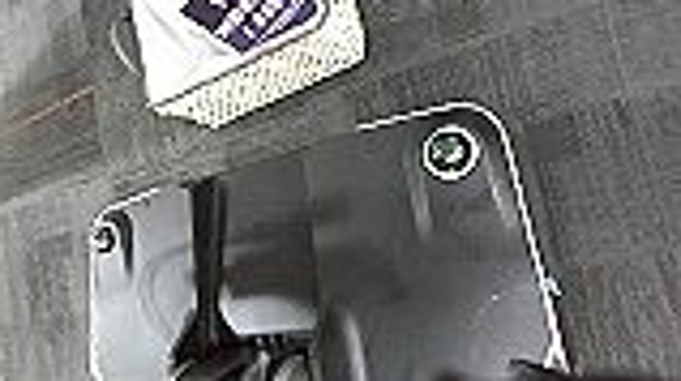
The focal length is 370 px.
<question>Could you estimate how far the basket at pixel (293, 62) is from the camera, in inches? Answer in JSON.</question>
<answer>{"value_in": 25.5}</answer>
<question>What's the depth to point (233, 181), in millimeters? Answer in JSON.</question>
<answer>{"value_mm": 562}</answer>
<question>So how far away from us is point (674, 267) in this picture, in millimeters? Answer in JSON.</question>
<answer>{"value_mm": 535}</answer>
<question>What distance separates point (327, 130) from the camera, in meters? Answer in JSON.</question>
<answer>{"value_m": 0.745}</answer>
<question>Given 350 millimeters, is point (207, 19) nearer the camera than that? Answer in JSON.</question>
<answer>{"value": false}</answer>
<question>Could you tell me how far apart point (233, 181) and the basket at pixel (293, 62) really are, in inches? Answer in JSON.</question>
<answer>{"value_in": 9.5}</answer>
